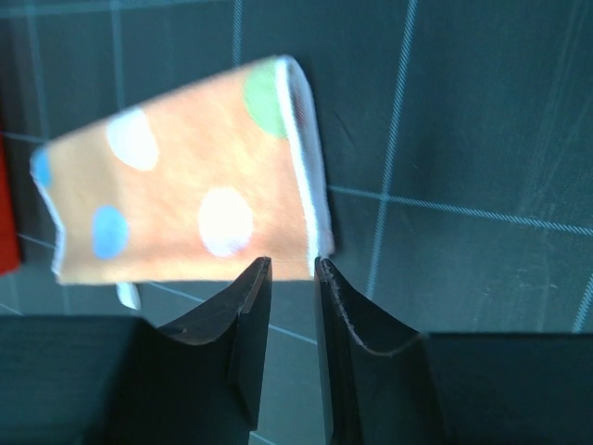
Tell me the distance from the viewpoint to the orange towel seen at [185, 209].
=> 25 centimetres.
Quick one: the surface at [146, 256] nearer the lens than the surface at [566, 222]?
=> No.
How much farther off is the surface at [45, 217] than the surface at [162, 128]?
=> 13 centimetres.
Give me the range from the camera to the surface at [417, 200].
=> 20 centimetres.
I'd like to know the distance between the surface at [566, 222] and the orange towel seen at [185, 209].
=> 22 centimetres.
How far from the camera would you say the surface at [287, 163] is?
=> 20 centimetres.
